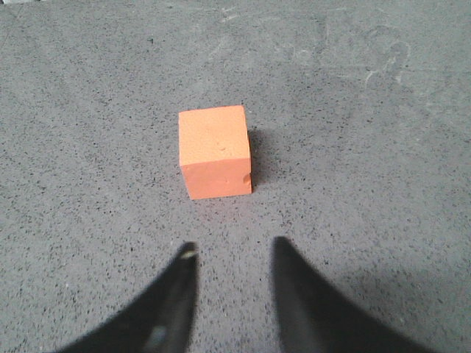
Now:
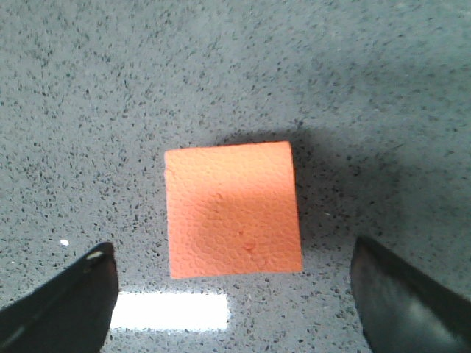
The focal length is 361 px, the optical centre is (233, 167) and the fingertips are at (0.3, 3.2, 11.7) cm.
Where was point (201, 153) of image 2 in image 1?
[198, 111]
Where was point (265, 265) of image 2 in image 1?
[230, 156]
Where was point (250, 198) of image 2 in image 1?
[223, 128]
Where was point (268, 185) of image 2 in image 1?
[232, 123]
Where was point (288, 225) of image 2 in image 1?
[242, 138]
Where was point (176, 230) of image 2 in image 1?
[184, 144]
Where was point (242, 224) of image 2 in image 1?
[219, 139]
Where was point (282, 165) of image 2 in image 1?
[239, 114]
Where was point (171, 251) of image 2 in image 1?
[181, 153]
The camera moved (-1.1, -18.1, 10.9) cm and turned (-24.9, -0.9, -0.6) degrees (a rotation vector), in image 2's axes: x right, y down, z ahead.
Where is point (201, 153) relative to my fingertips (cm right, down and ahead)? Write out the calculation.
Same point in image 1: (198, 111)
Lens distortion: small
With the camera's turn undone = (198, 111) rotated by (24.9, 0.9, 0.6) degrees = (199, -74)
Parallax in y = -74 - 153 = -227 px
Pixels from centre = -74 - 167 = -241 px
Depth = (focal length * move down - pixels from centre * move ahead) / parallax = (361 * (-18.1) - (-241) * 10.9) / (-227) = (-6534.1 - (-2626.9)) / (-227) = -3907.2 / (-227) = 17.2 cm
Right of the camera = (x - centre x) * depth / focal length = (201 - 233) * 17.2 / 361 = -1.5 cm
Down from the camera = (y - centre y) * depth / focal length = (153 - 167) * 17.2 / 361 = -0.7 cm
Offset = (right, down, depth) - fingertips = (-1.5, -0.7, 17.2) - (0.3, 3.2, 11.7) = (-1.8, -3.9, 5.5) cm
Would closing now pinch that exact spot? no
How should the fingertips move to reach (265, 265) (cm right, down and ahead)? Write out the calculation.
Same point in image 1: (230, 156)
Lens distortion: small
With the camera's turn undone = (230, 156) rotated by (24.9, 0.9, 0.6) degrees = (237, -14)
Parallax in y = -14 - 265 = -279 px
Pixels from centre = -14 - 167 = -181 px
Depth = (focal length * move down - pixels from centre * move ahead) / parallax = (361 * (-18.1) - (-181) * 10.9) / (-279) = (-6534.1 - (-1972.9)) / (-279) = -4561.2 / (-279) = 16.3 cm
Right of the camera = (x - centre x) * depth / focal length = (265 - 233) * 16.3 / 361 = 1.4 cm
Down from the camera = (y - centre y) * depth / focal length = (265 - 167) * 16.3 / 361 = 4.4 cm
Offset = (right, down, depth) - fingertips = (1.4, 4.4, 16.3) - (0.3, 3.2, 11.7) = (1.1, 1.2, 4.6) cm
Would closing now pinch that exact spot? no
